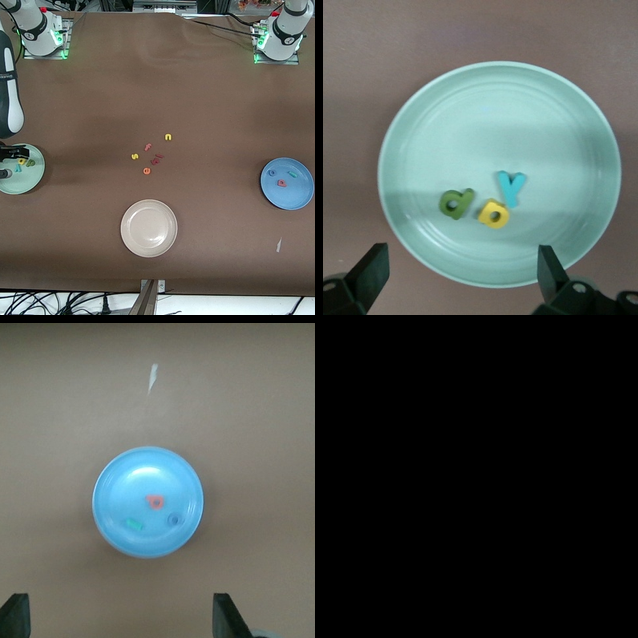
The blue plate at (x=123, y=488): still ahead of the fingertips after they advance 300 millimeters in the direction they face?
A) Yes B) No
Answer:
A
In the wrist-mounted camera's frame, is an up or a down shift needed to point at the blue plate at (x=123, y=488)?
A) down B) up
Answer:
B
